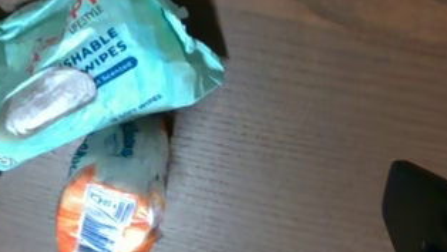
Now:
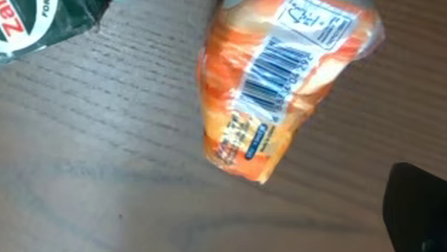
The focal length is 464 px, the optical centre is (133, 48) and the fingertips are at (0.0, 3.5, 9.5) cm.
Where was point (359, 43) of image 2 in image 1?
[143, 219]
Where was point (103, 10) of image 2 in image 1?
out of view
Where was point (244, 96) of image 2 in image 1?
out of view
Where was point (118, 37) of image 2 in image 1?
[19, 192]
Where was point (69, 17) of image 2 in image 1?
out of view
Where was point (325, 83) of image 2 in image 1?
[138, 244]
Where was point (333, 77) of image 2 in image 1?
[142, 240]
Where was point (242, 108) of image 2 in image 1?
out of view
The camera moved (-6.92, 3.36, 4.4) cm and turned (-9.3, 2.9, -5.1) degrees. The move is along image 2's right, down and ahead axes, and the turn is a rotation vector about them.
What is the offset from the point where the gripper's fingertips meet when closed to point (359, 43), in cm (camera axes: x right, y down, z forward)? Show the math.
Same point in image 1: (143, 219)
Lens distortion: small
Corrected for the turn = (143, 219) rotated by (9.3, -2.9, 5.1) degrees = (108, 137)
Parallax in x = 108 - 359 = -251 px
Pixels from centre = 108 - 133 = -25 px
Depth = (focal length * move right - pixels from centre * move ahead) / parallax = (464 * (-6.92) - (-25) * 4.4) / (-251) = (-3210.88 - (-110)) / (-251) = -3100.88 / (-251) = 12.4 cm
Right of the camera = (x - centre x) * depth / focal length = (359 - 133) * 12.4 / 464 = 6.0 cm
Down from the camera = (y - centre y) * depth / focal length = (43 - 48) * 12.4 / 464 = -0.1 cm
Offset = (right, down, depth) - fingertips = (6.0, -0.1, 12.4) - (0.0, 3.5, 9.5) = (6.0, -3.6, 2.9) cm
Between the fingers? no
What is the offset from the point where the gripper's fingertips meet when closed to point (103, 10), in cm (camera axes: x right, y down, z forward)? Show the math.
Same point in image 1: out of view, so can't triangulate
Depth by eye: about 17.5 cm
Right of the camera = (x - centre x) * depth / focal length = (103 - 133) * 17.5 / 464 = -1.1 cm
Down from the camera = (y - centre y) * depth / focal length = (10 - 48) * 17.5 / 464 = -1.4 cm
Offset = (right, down, depth) - fingertips = (-1.1, -1.4, 17.5) - (0.0, 3.5, 9.5) = (-1.1, -4.9, 8.0) cm
Between the fingers? no
